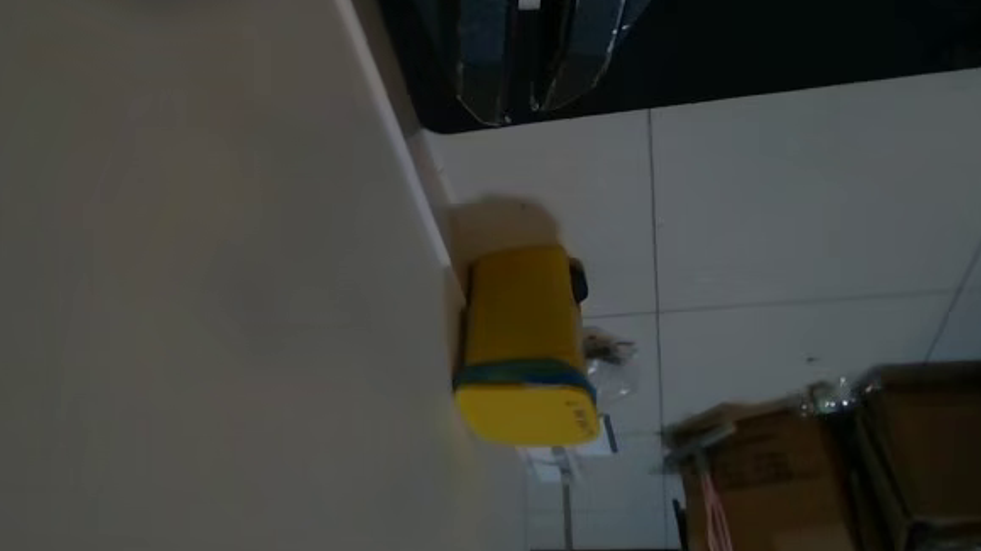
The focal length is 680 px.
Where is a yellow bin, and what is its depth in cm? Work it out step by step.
Location: (522, 392)
Endpoints: (465, 357), (579, 342)
Apparent span = √((579 - 465)² + (357 - 342)²) = 115 px
Actual span ≈ 17.7 cm
Depth = focal length · actual span / apparent span = 680 · 17.7 / 115 = 104.7 cm
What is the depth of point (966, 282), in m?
1.153
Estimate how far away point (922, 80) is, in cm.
87.2
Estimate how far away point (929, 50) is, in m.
0.837
